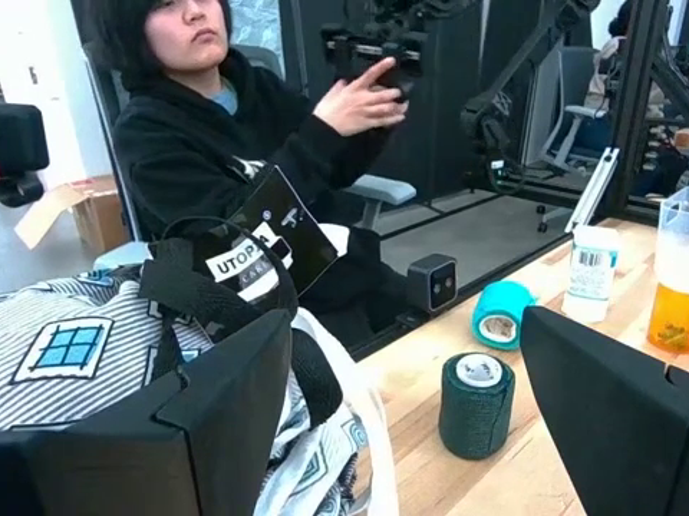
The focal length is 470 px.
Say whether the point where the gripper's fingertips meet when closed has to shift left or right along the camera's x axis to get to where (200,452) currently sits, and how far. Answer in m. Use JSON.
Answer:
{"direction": "left", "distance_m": 0.036}

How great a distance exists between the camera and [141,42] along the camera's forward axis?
2.041ft

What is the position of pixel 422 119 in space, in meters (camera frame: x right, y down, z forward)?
(0.544, -0.954, 3.169)

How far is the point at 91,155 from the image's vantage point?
2.38 m

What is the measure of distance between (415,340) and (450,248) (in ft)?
7.72

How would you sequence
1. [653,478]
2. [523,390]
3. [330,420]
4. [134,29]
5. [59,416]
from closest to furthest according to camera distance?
[653,478] < [59,416] < [330,420] < [523,390] < [134,29]

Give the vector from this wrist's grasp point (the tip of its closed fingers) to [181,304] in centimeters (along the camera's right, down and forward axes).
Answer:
(-7.1, -0.3, 4.9)

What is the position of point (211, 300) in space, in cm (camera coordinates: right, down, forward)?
(-4.5, 1.4, 16.1)

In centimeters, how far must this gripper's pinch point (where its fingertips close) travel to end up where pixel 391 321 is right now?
37.6

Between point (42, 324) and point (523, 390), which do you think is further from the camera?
point (523, 390)

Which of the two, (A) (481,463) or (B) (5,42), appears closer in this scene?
(A) (481,463)

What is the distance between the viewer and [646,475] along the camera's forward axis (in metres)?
0.06

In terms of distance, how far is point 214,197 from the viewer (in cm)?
59.8

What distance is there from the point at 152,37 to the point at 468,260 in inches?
84.94

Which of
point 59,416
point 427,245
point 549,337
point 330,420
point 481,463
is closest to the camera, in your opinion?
point 549,337

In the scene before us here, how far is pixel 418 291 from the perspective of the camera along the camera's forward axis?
1.444 ft

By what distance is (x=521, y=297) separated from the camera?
0.40m

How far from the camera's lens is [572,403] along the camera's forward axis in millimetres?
83

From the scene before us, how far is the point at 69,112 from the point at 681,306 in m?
2.60

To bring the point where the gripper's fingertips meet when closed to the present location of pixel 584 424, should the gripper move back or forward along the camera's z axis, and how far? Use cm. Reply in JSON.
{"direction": "back", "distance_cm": 2.9}

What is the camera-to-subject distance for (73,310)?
0.15 m

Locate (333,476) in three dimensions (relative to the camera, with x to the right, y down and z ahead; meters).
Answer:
(-0.004, 0.081, 0.173)

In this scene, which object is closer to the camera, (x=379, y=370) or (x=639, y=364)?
(x=639, y=364)

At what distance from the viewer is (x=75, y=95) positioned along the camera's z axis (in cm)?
228.0

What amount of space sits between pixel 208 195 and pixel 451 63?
9.845ft

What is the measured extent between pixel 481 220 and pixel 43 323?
318.3 cm

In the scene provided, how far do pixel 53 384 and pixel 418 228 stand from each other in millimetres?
2982
